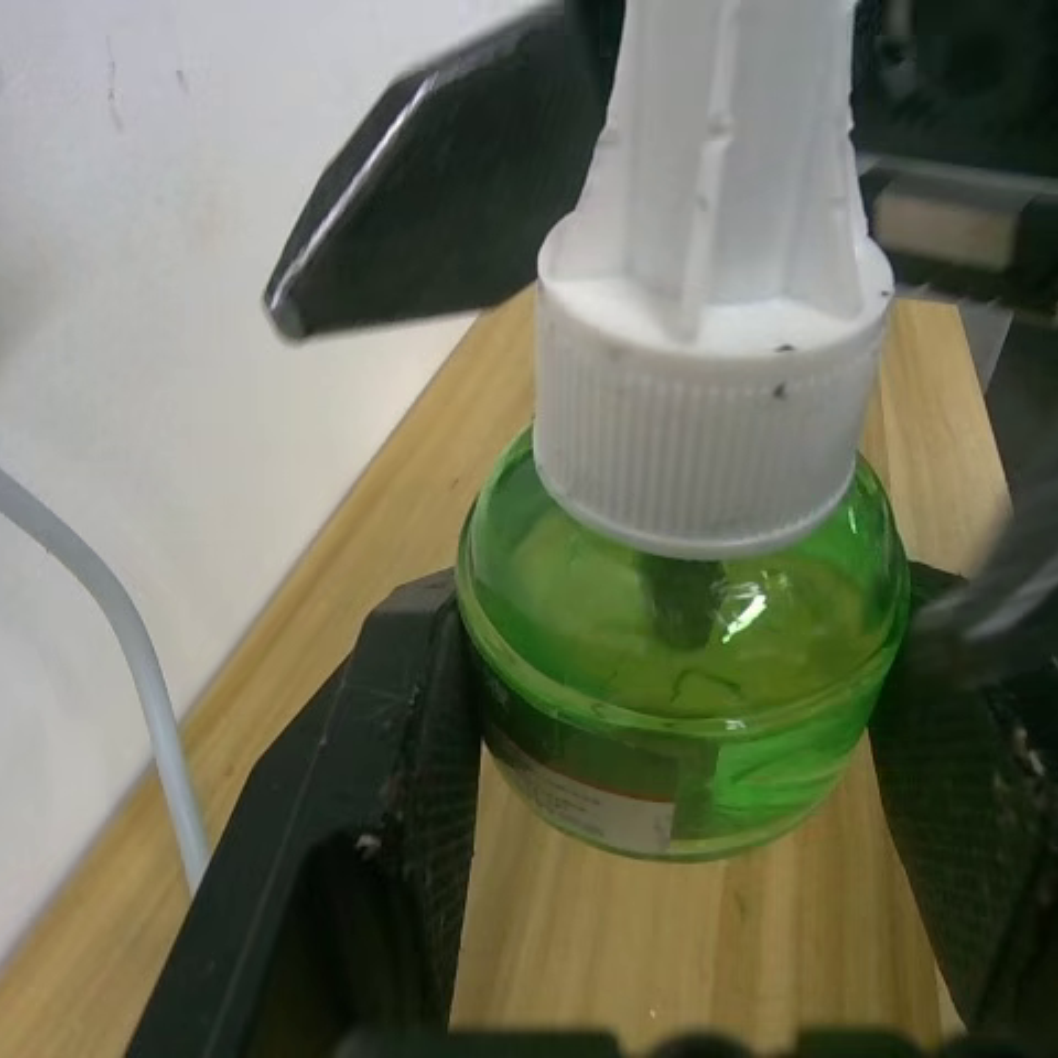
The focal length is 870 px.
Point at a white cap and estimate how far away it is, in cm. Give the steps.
Pixel: (719, 281)
Edges: (541, 279), (891, 279)
Size in the image = 891 − 541 = 350 px
Actual size ≈ 2.4 cm
Depth = focal length × actual size ÷ size in the image = 870 × 2.4 ÷ 350 = 6.0 cm
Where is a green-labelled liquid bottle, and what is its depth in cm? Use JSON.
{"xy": [684, 571], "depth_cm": 6.6}
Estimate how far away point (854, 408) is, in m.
0.061
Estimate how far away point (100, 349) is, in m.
0.236
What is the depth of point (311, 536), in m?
0.366
